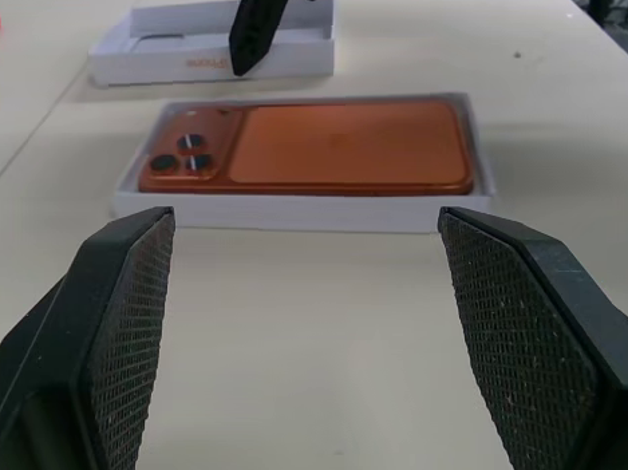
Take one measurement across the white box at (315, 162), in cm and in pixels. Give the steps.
Physical size ≈ 17.5 cm
Edge pixels: (131, 162), (485, 162)
Size in the image = 485 − 131 = 354 px
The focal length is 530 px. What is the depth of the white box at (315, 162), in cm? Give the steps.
Depth = focal length × physical size ÷ size in the image = 530 × 17.5 ÷ 354 = 26.2 cm
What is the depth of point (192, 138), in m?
0.28
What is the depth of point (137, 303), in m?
0.08
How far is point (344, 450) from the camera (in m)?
0.16
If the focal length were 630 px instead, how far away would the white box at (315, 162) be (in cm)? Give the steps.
Depth = focal length × physical size ÷ size in the image = 630 × 17.5 ÷ 354 = 31.1 cm
